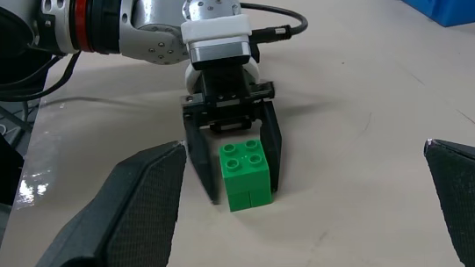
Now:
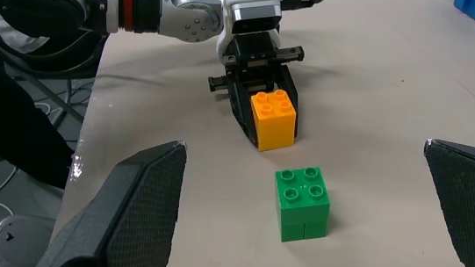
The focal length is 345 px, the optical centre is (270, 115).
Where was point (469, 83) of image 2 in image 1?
[403, 61]
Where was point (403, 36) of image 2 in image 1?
[344, 23]
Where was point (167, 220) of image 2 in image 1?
on the gripper
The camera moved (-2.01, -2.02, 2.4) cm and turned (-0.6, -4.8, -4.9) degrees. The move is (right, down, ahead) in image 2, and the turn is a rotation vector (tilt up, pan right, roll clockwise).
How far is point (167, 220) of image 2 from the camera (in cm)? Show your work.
In image 1: it moves with the camera, so can't triangulate
Depth by eye ≈ 8.3 cm
